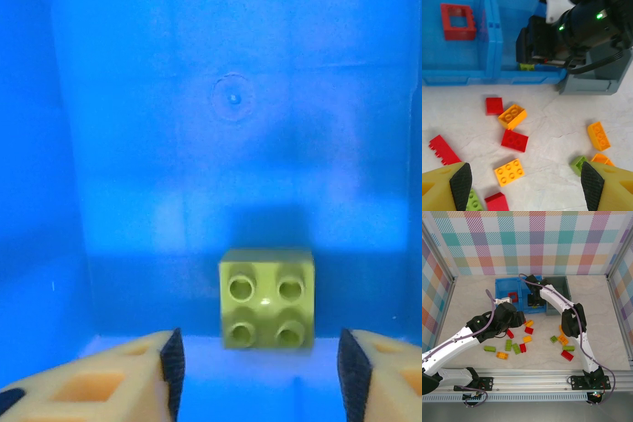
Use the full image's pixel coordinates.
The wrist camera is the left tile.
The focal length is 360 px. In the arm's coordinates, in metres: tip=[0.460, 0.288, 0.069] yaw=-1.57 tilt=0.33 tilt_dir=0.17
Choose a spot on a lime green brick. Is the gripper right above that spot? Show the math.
Lime green brick: pixel (267, 298)
Where the gripper would land: (264, 308)
Gap right in the image ~ 0.001 m
Gap up in the image ~ 0.003 m
Image right, in the arm's axes = (cos(yaw), sin(yaw)) = (cos(-1.57), sin(-1.57)) = (0.001, -1.000)
Image up, in the arm's axes = (-sin(yaw), cos(yaw)) = (1.000, 0.001)
Move = gap right * image right + gap up * image up = 0.001 * (0.001, -1.000) + 0.003 * (1.000, 0.001) = (0.003, -0.001) m
New position = tip + move = (0.460, 0.288) + (0.003, -0.001) = (0.463, 0.287) m
Distance to move = sqrt(0.003**2 + (-0.001)**2) = 0.003 m
Lined up (within 0.02 m)? 0.003 < 0.02, so yes
